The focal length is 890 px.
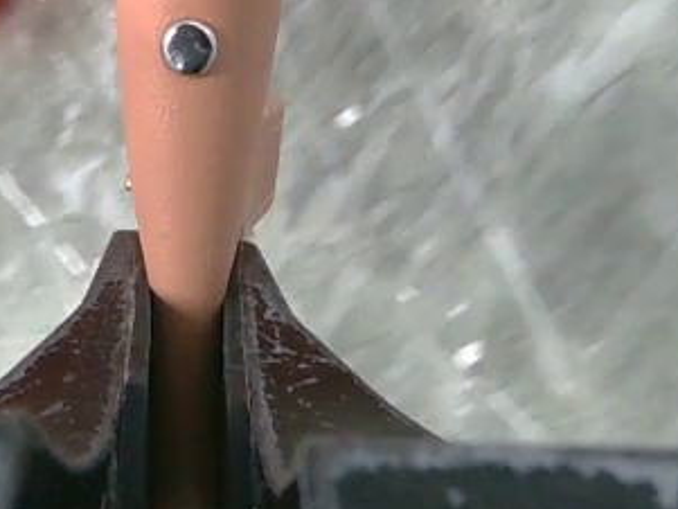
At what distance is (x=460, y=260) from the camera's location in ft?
1.067

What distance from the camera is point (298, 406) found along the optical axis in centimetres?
9.4

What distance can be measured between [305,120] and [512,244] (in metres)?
0.088

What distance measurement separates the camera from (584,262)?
0.319 metres

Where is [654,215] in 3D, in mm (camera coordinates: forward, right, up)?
(317, 106, 14)

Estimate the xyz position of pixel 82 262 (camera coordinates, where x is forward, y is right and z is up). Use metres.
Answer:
(0.347, -0.103, -0.004)

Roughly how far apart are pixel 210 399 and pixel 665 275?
0.738 feet

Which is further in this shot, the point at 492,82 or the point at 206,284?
the point at 492,82

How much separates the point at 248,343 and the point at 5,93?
0.961 ft

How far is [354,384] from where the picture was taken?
101mm

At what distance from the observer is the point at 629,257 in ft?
1.040

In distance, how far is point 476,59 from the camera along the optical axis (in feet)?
1.084

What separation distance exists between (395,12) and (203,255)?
237 mm

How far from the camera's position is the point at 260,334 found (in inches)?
4.45

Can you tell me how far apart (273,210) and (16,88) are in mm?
127

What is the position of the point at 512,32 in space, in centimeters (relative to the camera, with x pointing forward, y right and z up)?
(32.9, 6.3, 8.2)

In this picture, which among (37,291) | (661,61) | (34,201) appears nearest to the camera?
(37,291)

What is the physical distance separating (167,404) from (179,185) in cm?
3.3

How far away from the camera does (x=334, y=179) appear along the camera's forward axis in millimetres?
335

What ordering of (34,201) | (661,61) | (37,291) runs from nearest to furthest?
(37,291) < (661,61) < (34,201)

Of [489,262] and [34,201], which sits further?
[34,201]

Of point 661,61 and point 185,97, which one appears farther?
point 661,61

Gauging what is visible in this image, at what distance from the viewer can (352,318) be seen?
12.0 cm
